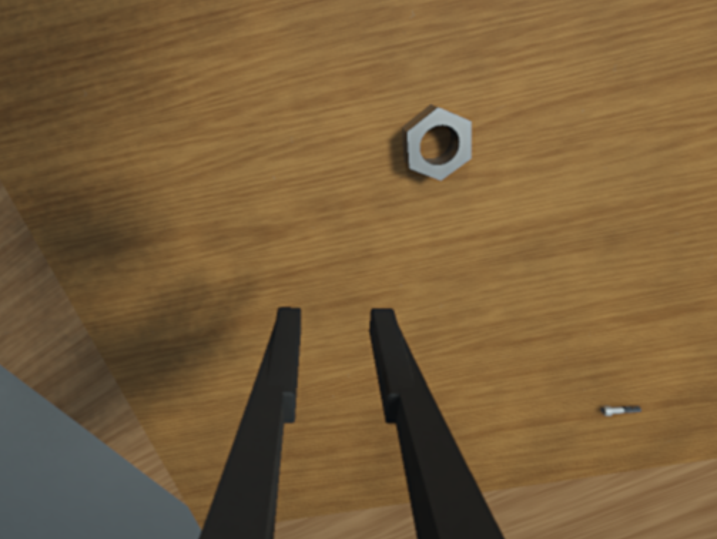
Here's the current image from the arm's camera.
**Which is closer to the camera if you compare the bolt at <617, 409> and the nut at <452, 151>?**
the nut

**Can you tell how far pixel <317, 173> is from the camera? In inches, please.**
~9.4 in

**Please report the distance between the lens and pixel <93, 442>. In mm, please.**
~1357 mm

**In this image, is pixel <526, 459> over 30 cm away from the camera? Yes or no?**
yes

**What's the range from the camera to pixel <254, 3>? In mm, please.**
~198 mm

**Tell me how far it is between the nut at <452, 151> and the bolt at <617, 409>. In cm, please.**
~24.8 cm

